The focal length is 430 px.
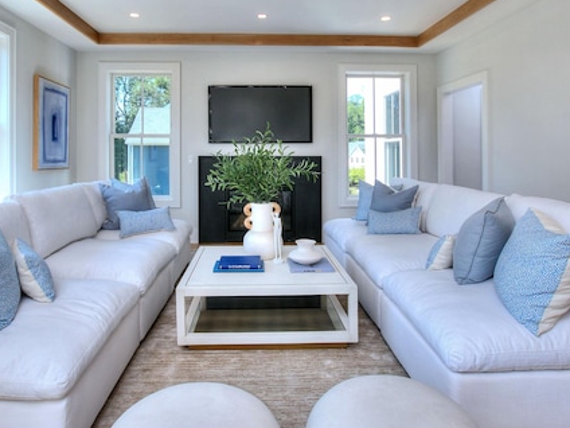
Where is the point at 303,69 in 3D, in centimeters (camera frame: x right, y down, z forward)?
(24, -192, 557)

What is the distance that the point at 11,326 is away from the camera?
171 centimetres

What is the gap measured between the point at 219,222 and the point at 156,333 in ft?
9.64

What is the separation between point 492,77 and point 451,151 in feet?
4.69

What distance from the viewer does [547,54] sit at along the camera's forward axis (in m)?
3.62

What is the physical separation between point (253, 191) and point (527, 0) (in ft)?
9.97

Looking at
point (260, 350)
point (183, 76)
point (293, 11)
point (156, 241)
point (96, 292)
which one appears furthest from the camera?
point (183, 76)

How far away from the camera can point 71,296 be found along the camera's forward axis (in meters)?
2.07

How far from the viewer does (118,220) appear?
3780 mm

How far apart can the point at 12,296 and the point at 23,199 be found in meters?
1.19

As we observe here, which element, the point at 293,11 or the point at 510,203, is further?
the point at 293,11

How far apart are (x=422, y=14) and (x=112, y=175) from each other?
4292mm

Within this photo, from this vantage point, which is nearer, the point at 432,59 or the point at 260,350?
the point at 260,350

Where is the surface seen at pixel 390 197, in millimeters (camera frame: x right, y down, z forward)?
(954, -155, 3843)

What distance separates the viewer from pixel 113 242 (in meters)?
3.28

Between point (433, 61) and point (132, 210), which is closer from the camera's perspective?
point (132, 210)

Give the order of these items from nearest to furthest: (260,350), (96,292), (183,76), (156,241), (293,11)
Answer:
(96,292), (260,350), (156,241), (293,11), (183,76)

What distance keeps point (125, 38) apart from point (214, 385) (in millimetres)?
4913

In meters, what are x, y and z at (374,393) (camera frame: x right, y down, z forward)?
(0.27, 0.55, 1.33)

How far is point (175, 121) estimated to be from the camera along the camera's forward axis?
553cm

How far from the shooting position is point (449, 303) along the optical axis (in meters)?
1.93

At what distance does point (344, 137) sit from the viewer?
5680 millimetres

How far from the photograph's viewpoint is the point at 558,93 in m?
3.50
